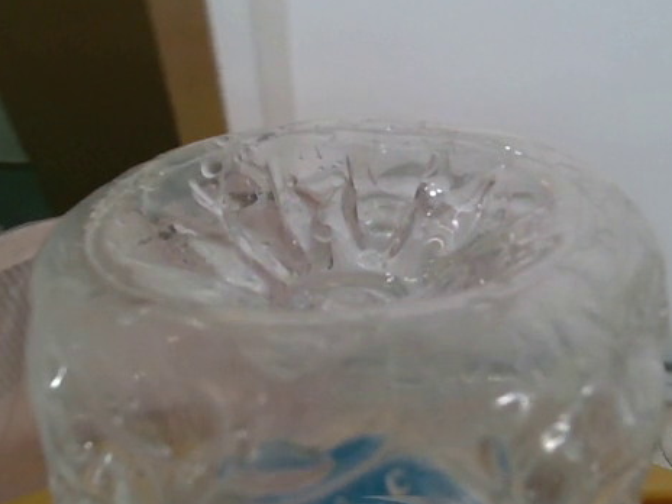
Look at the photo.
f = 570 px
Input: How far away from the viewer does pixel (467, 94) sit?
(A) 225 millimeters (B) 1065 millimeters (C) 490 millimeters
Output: C
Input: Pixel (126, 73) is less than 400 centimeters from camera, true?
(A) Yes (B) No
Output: A
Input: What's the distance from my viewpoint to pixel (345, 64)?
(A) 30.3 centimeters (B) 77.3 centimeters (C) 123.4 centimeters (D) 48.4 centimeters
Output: D
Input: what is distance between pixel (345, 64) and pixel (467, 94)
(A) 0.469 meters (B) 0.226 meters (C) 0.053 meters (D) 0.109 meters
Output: D
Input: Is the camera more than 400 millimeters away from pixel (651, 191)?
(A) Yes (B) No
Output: A
